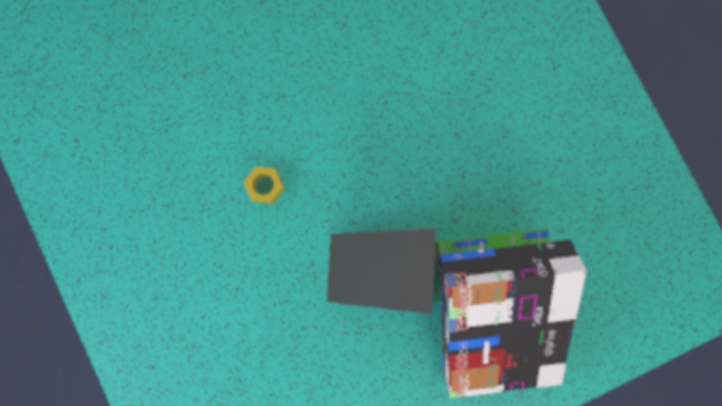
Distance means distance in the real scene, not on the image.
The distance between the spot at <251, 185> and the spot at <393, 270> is 0.20 m.
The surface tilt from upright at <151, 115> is 90 deg.
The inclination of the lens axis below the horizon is 83 deg.
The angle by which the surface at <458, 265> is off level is 43 deg.
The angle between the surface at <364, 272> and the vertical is 37 deg.
